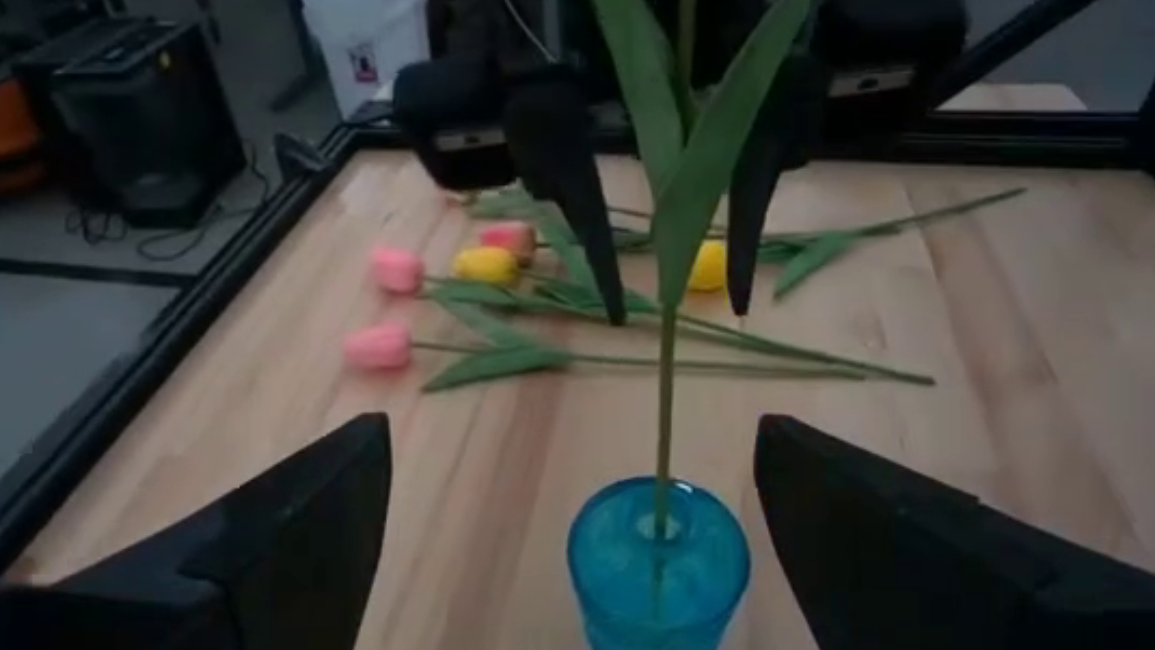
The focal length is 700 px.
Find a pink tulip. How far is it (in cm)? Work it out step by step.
Position in the image: (378, 344)
Edges: (344, 347), (411, 347)
Span in pixels = 411 − 344 = 67 px
Actual span ≈ 4.5 cm
Depth = focal length × actual span ÷ span in pixels = 700 × 4.5 ÷ 67 = 47.0 cm
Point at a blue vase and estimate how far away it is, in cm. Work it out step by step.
Position in the image: (657, 586)
Edges: (569, 546), (728, 620)
Span in pixels = √((728 − 569)² + (620 − 546)²) = 175 px
Actual span ≈ 6.6 cm
Depth = focal length × actual span ÷ span in pixels = 700 × 6.6 ÷ 175 = 26.4 cm
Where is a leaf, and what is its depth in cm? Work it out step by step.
Position in the image: (504, 363)
Edges: (434, 375), (566, 352)
Span in pixels = √((566 − 434)² + (375 − 352)²) = 134 px
Actual span ≈ 8.9 cm
Depth = focal length × actual span ÷ span in pixels = 700 × 8.9 ÷ 134 = 46.5 cm
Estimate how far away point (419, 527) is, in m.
0.381
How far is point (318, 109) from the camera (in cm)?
299.6
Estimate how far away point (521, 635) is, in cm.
33.0
